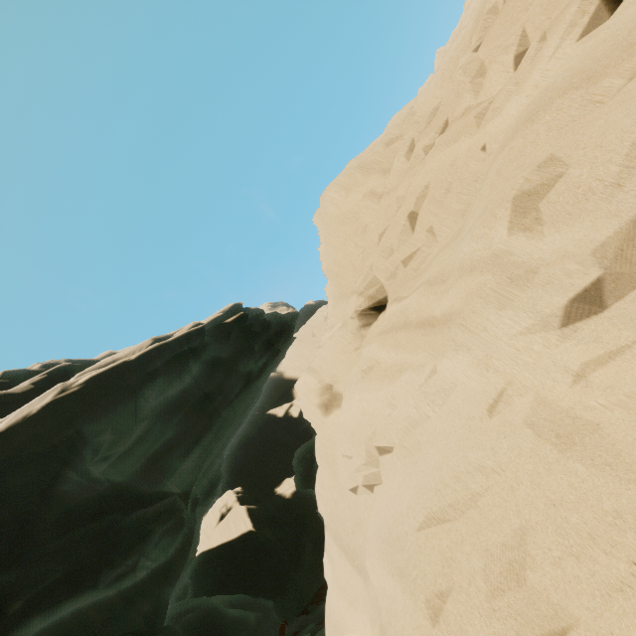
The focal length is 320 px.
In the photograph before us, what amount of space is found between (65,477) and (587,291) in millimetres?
17739

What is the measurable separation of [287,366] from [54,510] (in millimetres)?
62508

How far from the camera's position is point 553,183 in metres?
2.20

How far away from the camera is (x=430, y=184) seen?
171 inches

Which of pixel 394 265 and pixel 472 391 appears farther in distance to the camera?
pixel 394 265

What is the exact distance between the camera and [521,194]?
2.29 m

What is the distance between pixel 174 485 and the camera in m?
17.3

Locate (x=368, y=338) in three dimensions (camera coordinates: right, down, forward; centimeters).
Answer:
(81, 33, 516)

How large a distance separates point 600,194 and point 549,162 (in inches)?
17.3

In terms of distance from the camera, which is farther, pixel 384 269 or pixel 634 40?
pixel 384 269

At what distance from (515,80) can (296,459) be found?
30.5 metres

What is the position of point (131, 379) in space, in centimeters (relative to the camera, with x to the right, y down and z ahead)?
(-791, 260, 1351)

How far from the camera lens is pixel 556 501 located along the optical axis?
1.86m

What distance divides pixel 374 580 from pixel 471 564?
1630 mm

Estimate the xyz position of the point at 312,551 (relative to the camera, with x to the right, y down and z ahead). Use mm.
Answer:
(-626, 26702, 36438)

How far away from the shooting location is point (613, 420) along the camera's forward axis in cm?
191

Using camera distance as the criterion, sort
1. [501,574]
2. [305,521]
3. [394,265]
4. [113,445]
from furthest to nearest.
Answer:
[305,521] → [113,445] → [394,265] → [501,574]

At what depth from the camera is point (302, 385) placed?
7.12 m

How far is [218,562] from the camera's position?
32.4m

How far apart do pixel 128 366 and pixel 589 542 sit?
1491cm

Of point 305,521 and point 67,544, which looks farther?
point 305,521

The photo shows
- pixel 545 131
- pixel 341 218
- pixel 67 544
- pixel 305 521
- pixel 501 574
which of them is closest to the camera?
pixel 501 574

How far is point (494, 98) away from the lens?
3.74 meters
